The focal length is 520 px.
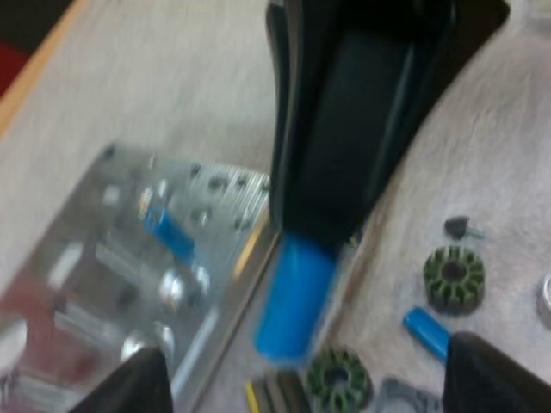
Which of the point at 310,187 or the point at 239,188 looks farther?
the point at 239,188

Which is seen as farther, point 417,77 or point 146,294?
point 146,294

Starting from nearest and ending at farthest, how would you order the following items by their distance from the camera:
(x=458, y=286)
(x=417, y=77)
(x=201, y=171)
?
(x=417, y=77) < (x=458, y=286) < (x=201, y=171)

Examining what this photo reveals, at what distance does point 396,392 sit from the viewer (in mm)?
347

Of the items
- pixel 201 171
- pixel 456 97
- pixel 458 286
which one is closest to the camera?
pixel 458 286

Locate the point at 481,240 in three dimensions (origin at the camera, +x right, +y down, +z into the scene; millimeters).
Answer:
(145, 18, 391)

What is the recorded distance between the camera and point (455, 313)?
0.364 meters

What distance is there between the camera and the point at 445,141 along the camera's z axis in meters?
0.444

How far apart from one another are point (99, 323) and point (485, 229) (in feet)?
0.955

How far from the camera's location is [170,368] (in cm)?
34.5

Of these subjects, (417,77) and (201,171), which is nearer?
(417,77)

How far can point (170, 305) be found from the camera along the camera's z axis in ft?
1.209

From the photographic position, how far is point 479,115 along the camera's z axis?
45.0 centimetres

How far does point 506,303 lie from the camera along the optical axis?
363 millimetres

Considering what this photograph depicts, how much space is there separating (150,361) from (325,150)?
0.065 m

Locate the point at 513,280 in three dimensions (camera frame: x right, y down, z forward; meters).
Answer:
(0.159, 0.046, 0.370)

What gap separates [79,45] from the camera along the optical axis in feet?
2.129

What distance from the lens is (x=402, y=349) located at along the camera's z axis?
14.37 inches

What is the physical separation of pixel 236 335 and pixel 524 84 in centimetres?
32.2

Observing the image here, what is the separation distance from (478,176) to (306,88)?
0.326 metres

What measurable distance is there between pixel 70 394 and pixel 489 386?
33.4 cm

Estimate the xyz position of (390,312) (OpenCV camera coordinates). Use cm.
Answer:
(7.5, 7.0, 38.0)

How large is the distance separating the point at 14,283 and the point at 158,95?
24.9 centimetres
